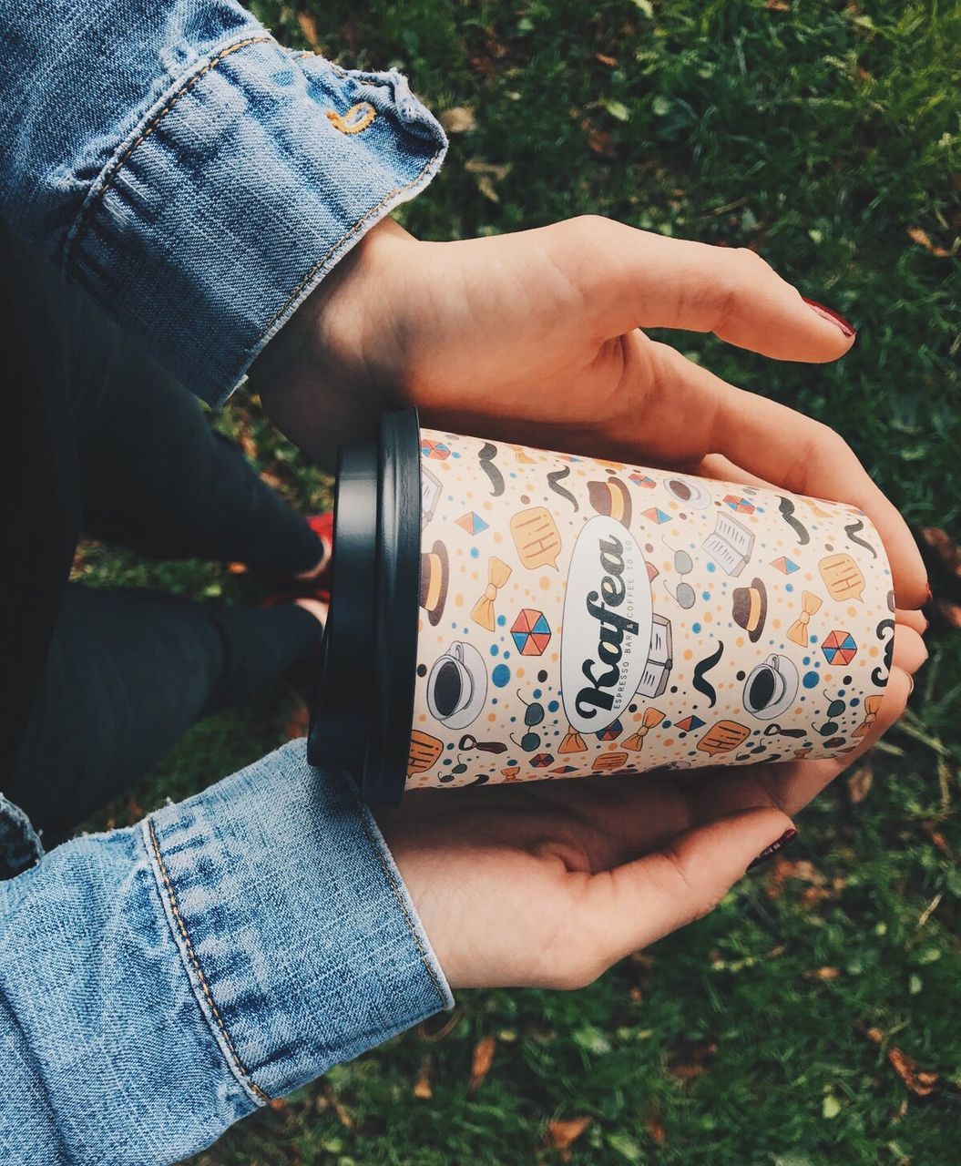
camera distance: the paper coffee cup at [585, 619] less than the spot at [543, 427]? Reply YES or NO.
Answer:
YES
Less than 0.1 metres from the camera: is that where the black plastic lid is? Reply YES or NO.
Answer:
NO
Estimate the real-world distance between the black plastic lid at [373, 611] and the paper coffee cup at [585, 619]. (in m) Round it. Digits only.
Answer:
0.05
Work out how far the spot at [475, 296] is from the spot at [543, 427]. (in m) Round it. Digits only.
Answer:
0.05
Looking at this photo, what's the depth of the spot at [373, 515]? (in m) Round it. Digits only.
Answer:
0.28
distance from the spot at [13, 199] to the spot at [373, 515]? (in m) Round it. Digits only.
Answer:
0.12
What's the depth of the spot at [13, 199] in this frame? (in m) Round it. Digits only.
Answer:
0.30
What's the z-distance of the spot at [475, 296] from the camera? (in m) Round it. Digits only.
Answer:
0.32
